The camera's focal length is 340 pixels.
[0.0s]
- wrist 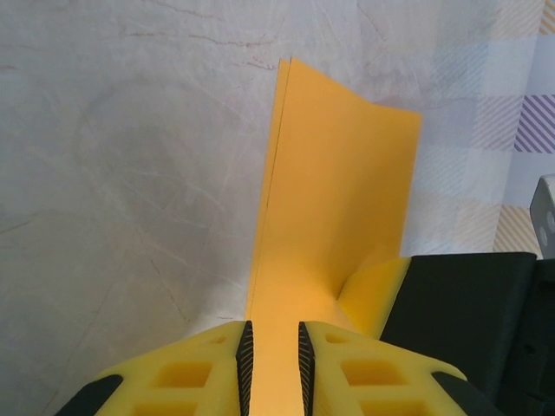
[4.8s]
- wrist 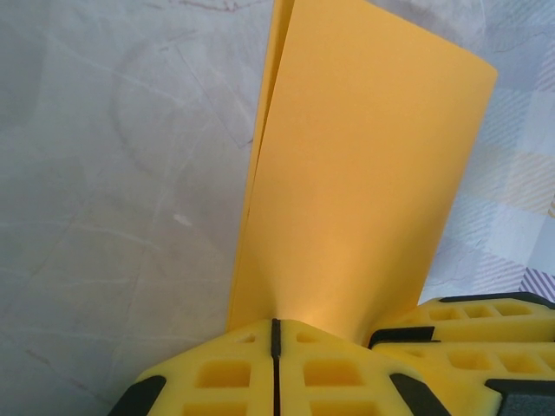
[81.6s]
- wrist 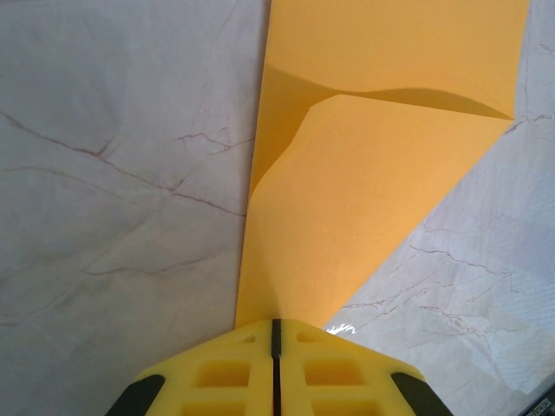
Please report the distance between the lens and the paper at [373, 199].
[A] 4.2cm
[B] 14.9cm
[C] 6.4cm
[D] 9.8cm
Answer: [D]
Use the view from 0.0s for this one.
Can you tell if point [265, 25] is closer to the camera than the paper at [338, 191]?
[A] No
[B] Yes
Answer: [B]
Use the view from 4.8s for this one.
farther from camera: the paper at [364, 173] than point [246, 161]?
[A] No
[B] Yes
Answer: [B]
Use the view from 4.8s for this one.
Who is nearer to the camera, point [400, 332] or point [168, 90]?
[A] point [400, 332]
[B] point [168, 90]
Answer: [B]
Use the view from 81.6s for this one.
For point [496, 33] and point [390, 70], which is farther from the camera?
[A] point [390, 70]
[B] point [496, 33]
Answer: [B]
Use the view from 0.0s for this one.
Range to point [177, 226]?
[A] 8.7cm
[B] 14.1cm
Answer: [A]
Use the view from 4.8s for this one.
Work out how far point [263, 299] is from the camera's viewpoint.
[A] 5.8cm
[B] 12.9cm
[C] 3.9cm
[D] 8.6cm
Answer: [D]
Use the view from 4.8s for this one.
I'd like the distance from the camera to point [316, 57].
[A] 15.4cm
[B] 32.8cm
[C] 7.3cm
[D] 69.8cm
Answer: [C]
